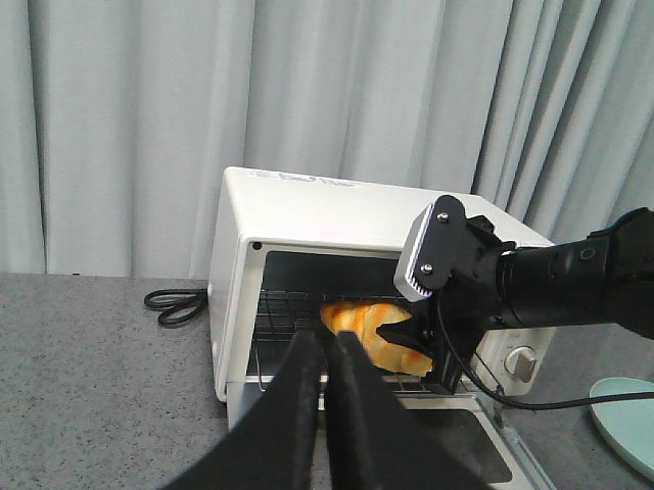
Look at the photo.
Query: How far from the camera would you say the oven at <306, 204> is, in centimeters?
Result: Close to 52.4 centimeters.
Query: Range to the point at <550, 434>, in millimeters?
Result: I'd say 575 millimeters.
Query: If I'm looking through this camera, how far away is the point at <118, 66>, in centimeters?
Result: About 60.9 centimeters from the camera.
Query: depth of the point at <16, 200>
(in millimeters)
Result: The camera is 632 millimeters from the point at <16, 200>.
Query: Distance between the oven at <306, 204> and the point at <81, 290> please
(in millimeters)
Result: I get 342 millimeters.
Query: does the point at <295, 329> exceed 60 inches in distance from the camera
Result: nope
